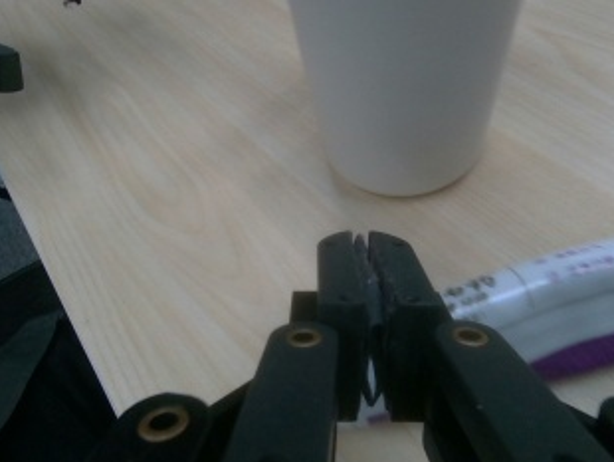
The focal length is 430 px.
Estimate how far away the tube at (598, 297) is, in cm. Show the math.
Actual size ≈ 2.6 cm
Edge pixels: (589, 244), (605, 335)
Size in the image = √((605 − 589)² + (335 − 244)²) = 92 px
Depth = focal length × actual size / size in the image = 430 × 2.6 / 92 = 12.2 cm
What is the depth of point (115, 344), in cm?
16.6
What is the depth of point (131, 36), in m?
0.285
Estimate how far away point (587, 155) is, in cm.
17.5
